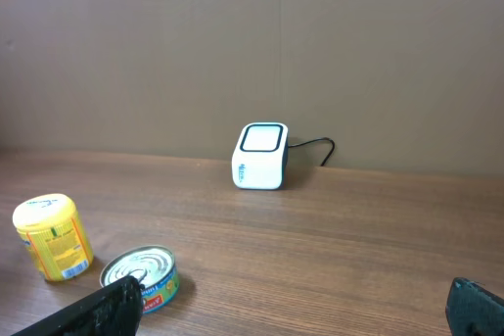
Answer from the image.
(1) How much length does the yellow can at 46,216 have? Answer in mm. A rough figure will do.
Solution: Around 100 millimeters, longest side.
